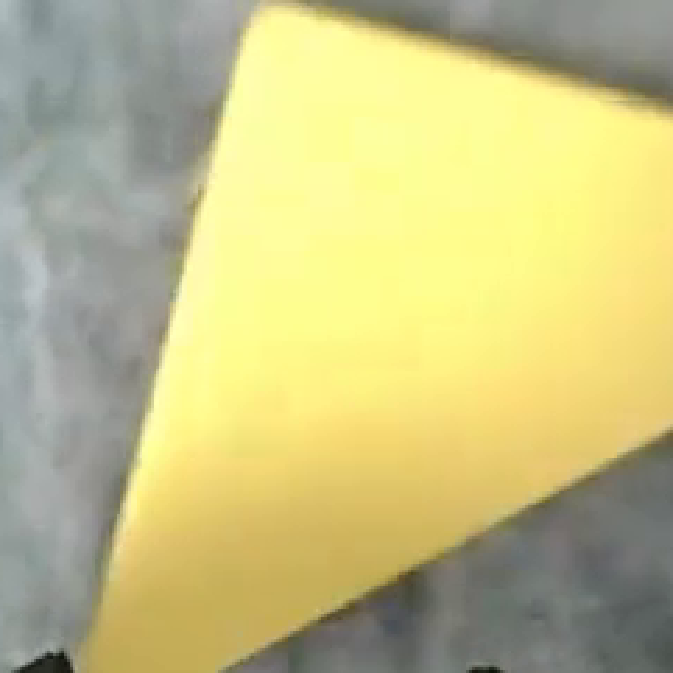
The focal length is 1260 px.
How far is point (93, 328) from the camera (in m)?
0.119
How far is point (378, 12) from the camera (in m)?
0.107
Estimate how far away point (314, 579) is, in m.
0.120
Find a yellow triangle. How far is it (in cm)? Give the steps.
Position in the image: (473, 272)
Edges: (318, 12), (569, 483)
Size in pixels = √((569 − 318)² + (483 − 12)²) = 534 px
Actual size ≈ 4.7 cm
Distance from the camera = focal length × actual size ÷ size in pixels = 1260 × 4.7 ÷ 534 = 11.1 cm
